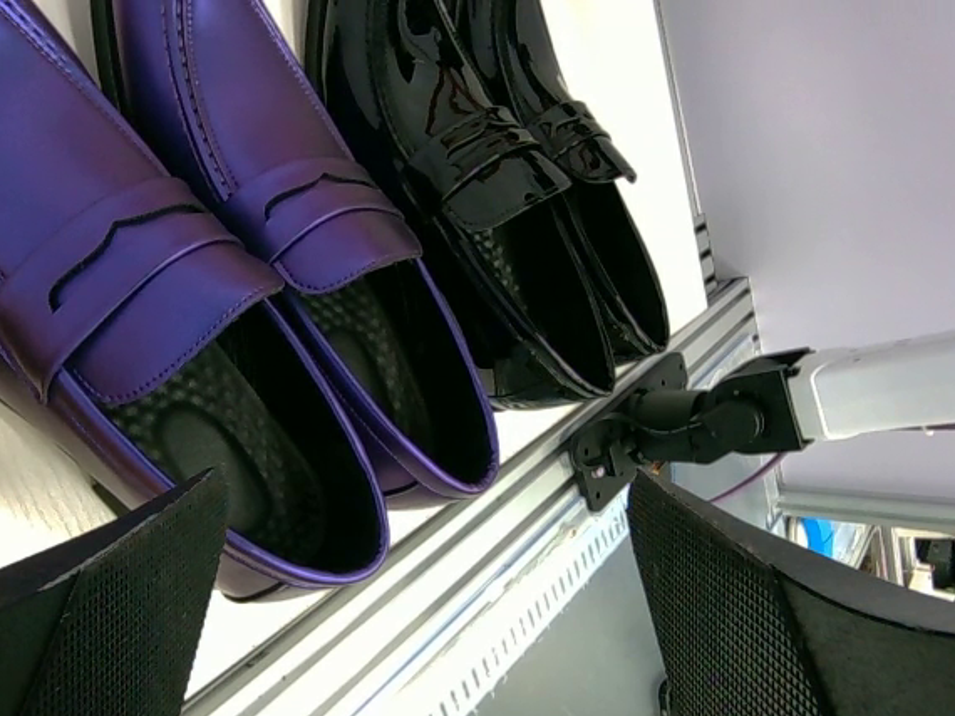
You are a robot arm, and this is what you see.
How far must the jaws travel forward to reach the level of the purple loafers at (121,284)?
~0.085 meters

Is the gripper currently to the right of the purple loafers at (121,284), so that it must move left?
yep

